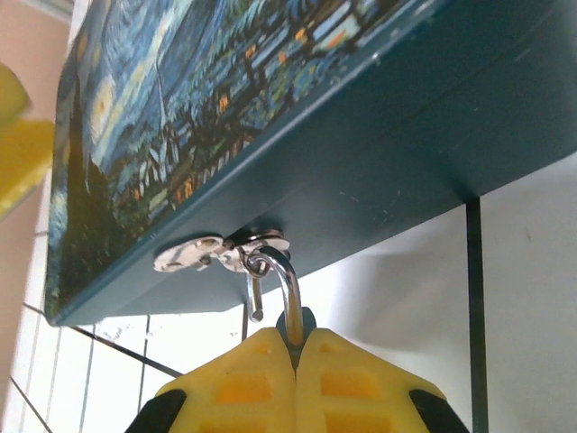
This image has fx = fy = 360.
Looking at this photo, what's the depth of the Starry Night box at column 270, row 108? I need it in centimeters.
5.8 cm.
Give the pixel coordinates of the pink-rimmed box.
This image doesn't seem to have a pink-rimmed box in it.
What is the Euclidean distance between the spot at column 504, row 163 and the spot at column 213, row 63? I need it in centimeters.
7.0 cm.
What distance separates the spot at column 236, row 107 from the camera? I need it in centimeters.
6.5 cm.
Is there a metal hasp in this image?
Yes.
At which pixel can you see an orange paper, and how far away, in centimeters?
This image doesn't seem to have an orange paper in it.
